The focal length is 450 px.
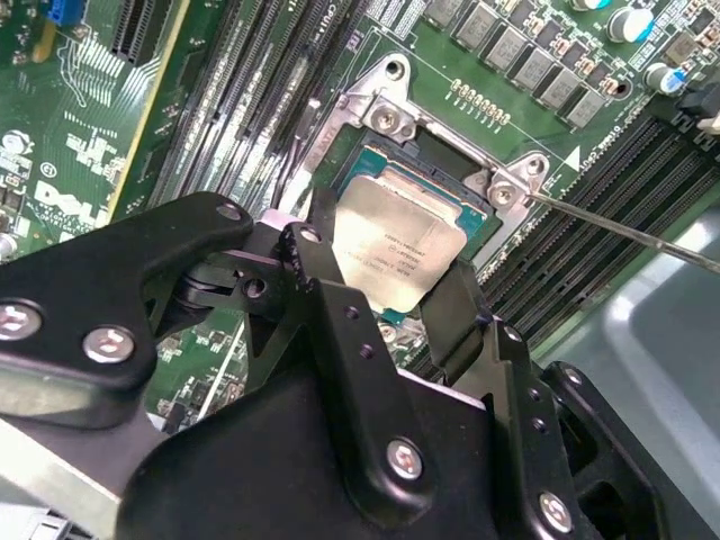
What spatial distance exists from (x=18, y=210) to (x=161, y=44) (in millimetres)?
83

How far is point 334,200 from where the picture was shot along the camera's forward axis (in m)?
0.139

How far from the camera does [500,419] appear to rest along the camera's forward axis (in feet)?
0.287

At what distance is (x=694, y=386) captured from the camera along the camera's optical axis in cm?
13.8

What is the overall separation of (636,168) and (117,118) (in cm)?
17.1

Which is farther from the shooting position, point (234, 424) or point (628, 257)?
point (628, 257)

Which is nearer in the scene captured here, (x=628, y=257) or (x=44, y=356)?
(x=44, y=356)

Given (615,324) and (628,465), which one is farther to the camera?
(615,324)

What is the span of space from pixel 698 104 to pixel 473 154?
6.1 cm

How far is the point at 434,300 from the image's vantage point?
15.3 cm

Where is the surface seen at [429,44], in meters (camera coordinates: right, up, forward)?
(0.021, 0.065, 0.130)

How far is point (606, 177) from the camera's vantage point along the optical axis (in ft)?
0.486

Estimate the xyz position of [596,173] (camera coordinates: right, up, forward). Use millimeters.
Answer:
(79, 31, 146)

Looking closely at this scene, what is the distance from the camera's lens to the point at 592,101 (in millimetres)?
132

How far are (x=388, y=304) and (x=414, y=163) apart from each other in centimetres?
5.0

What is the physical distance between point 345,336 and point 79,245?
4.8cm

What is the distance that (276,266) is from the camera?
0.108 m

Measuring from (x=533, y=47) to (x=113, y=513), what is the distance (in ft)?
0.464

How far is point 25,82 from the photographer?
137 mm

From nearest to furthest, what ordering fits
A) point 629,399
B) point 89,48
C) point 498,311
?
point 89,48, point 629,399, point 498,311

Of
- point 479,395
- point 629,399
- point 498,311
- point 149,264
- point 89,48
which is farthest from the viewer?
point 498,311

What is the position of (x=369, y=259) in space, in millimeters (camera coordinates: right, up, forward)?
(4, 2, 150)

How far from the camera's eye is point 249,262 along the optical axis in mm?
104
